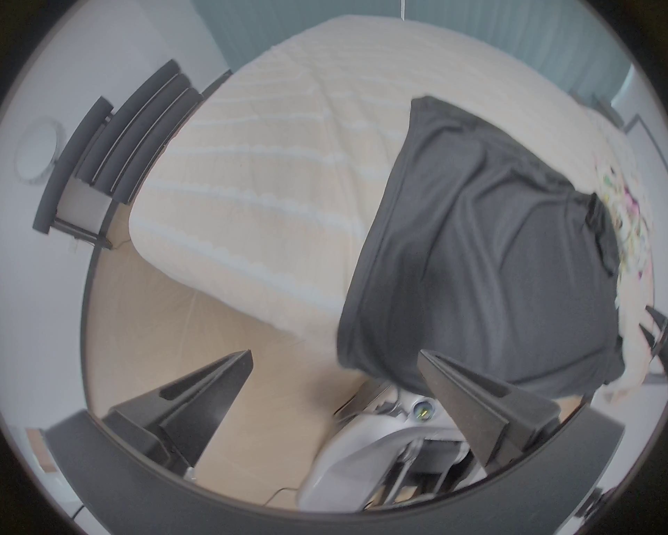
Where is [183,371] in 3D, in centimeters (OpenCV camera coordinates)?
(-67.0, 46.8, 59.6)

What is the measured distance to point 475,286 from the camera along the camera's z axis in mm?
147

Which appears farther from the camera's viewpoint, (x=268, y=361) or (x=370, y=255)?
(x=268, y=361)

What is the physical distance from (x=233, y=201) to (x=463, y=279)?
27.1 centimetres

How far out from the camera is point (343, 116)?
21.0cm

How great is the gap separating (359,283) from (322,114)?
0.247 meters

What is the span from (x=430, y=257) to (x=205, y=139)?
1.334 feet

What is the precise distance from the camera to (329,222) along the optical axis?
18.1 cm

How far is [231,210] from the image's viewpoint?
20.0cm

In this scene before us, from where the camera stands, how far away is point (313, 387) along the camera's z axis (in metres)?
0.583

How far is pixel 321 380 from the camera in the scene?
591 millimetres

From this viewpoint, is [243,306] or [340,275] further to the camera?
[243,306]

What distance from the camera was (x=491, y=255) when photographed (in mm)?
149

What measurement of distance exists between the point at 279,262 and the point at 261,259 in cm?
2.1

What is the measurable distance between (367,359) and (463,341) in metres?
0.094

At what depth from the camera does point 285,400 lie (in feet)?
1.812

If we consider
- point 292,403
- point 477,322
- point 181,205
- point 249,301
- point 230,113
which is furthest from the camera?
point 292,403

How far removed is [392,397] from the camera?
1.002 feet

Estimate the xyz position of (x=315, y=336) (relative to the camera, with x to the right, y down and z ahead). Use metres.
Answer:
(-0.017, 0.070, 0.174)

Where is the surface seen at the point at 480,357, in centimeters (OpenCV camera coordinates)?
(14.5, 8.8, 13.4)

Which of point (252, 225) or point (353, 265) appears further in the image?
point (252, 225)

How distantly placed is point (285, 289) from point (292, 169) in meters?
0.143

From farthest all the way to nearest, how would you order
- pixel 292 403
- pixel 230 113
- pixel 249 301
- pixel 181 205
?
pixel 292 403 > pixel 230 113 > pixel 181 205 > pixel 249 301
